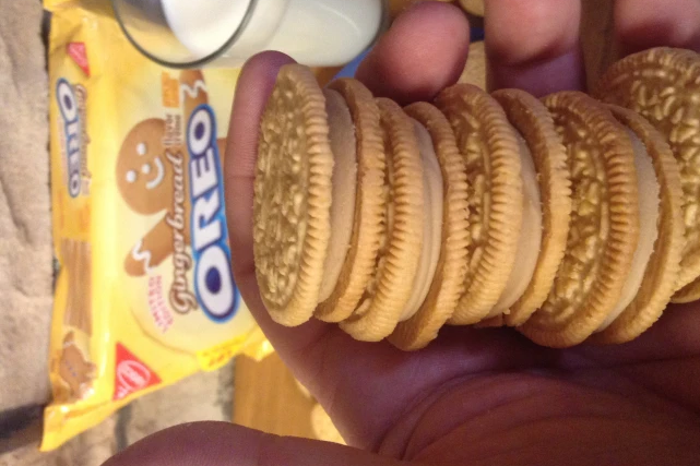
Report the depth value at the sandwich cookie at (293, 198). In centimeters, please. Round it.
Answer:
13
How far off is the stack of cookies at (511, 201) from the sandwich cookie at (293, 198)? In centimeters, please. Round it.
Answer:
4
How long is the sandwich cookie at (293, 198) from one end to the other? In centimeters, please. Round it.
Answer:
4
